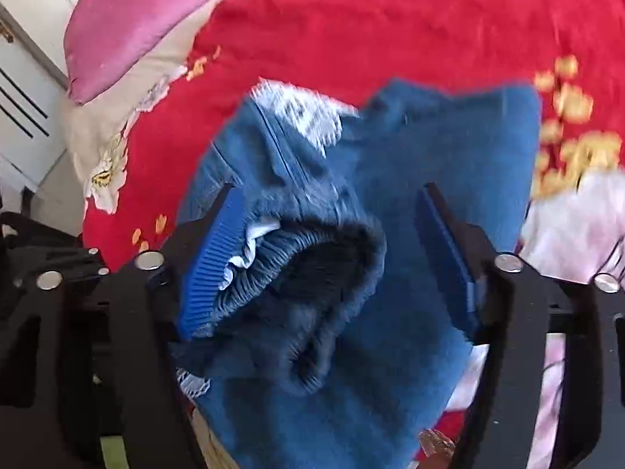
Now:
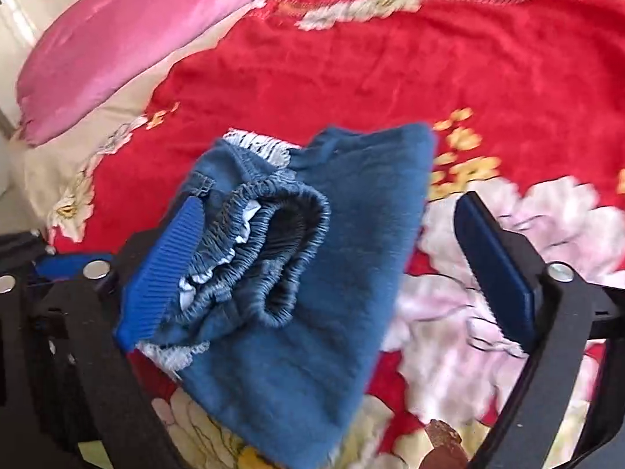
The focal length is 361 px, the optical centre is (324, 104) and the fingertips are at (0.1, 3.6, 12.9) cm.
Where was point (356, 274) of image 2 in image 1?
[423, 315]
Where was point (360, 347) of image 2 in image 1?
[415, 415]
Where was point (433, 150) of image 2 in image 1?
[537, 123]
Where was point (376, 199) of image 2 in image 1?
[461, 201]
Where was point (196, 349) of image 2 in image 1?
[207, 382]
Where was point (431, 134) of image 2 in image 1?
[533, 99]
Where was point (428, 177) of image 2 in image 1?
[531, 166]
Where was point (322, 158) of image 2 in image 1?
[385, 130]
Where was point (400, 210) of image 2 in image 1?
[494, 222]
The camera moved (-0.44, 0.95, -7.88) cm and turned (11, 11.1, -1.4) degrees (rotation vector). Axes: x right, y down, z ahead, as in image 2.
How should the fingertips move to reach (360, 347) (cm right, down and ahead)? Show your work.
Match in image 1: (415, 415)
Lens distortion: too large to triangulate
Depth by eye ≈ 15.7 cm
Right of the camera ≈ 1.9 cm
Down from the camera ≈ 12.8 cm
From the fingertips = (right, down, depth) - fingertips = (1.9, 12.8, 15.7) - (0.1, 3.6, 12.9) = (1.8, 9.2, 2.8) cm
Between the fingers? no
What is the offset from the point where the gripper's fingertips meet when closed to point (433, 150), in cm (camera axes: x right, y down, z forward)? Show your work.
Match in image 1: (537, 123)
Lens distortion: noticeable, but triangulation still works here
Corrected for the turn = (537, 123) rotated by (-11, -11.1, 1.4) degrees = (455, 194)
Shift in y = 194 - 150 = 44 px
Pixels from centre = 194 - 104 = 90 px
Depth = (focal length · move down - pixels from centre · move ahead) / shift = (361 · 0.95 - 90 · (-7.88)) / 44 = (342.95 - (-709.2)) / 44 = 1052.15 / 44 = 23.9 cm
Right of the camera ≈ 7.5 cm
Down from the camera ≈ 3.2 cm
From the fingertips = (right, down, depth) - fingertips = (7.5, 3.2, 23.9) - (0.1, 3.6, 12.9) = (7.4, -0.4, 11.0) cm
Between the fingers? no
